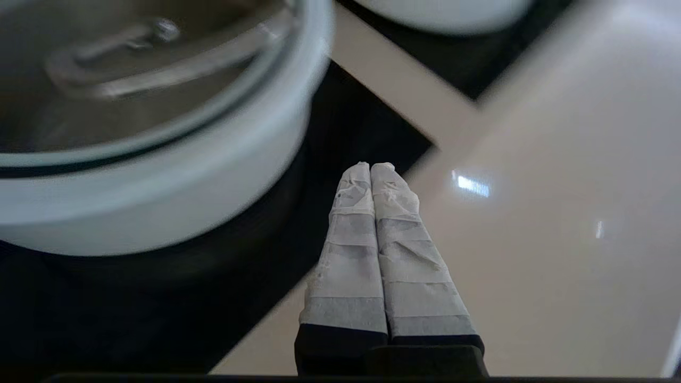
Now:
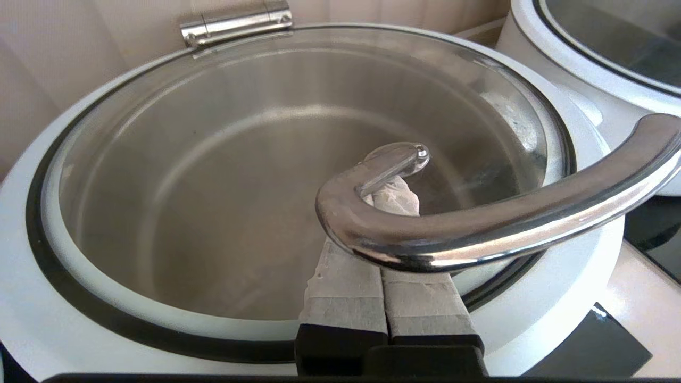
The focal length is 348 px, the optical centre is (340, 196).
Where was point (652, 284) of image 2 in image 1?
[449, 101]
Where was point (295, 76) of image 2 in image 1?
out of view
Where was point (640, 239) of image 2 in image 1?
[442, 68]
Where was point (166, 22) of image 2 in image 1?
out of view
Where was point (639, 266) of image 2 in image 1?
[441, 88]
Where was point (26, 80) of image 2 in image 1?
out of view
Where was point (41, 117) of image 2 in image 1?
out of view
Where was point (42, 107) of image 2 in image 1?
out of view
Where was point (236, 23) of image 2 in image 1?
out of view
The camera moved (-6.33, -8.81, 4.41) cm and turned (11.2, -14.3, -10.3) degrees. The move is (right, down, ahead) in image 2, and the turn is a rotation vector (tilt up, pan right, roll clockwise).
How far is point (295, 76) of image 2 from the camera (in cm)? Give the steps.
In image 1: out of view, so can't triangulate
Estimated depth ≈ 34.3 cm
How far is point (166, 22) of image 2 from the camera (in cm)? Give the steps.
In image 1: out of view, so can't triangulate
Estimated depth ≈ 33.9 cm
